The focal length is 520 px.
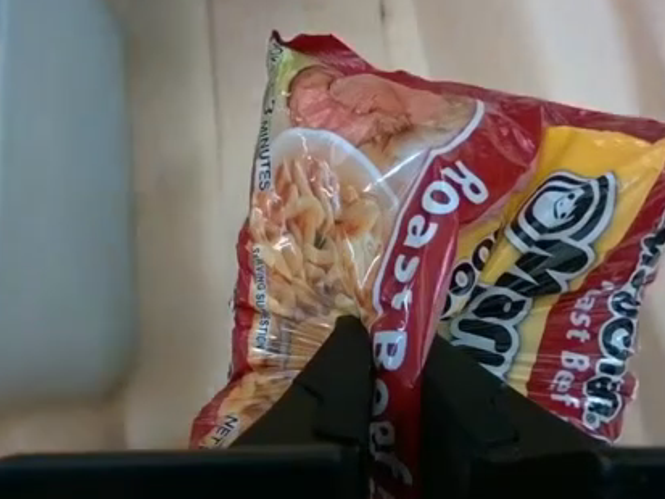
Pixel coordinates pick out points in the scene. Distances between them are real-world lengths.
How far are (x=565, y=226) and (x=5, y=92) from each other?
0.493 feet

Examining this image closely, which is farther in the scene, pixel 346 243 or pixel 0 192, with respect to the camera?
pixel 0 192

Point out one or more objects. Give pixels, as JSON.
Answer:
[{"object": "orange-red noodle packet", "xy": [461, 250]}]

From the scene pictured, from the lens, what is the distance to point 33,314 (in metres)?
0.140

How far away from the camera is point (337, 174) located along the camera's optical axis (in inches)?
4.00

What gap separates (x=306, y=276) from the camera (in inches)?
4.09

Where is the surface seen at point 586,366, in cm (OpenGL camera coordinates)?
(5.5, -2.5, -11.1)

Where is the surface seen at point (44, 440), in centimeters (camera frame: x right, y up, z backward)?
(-10.7, -7.1, -19.1)

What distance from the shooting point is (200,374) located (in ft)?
0.653

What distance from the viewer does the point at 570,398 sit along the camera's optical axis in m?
0.111

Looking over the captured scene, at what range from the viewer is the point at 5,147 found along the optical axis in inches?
5.58

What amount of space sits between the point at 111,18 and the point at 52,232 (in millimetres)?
117

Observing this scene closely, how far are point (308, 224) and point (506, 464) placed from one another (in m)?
0.064

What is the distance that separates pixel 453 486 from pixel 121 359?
0.502 feet

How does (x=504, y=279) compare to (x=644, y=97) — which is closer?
(x=504, y=279)

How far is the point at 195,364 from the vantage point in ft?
0.657

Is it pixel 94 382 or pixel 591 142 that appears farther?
pixel 94 382

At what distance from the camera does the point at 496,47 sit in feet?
0.689
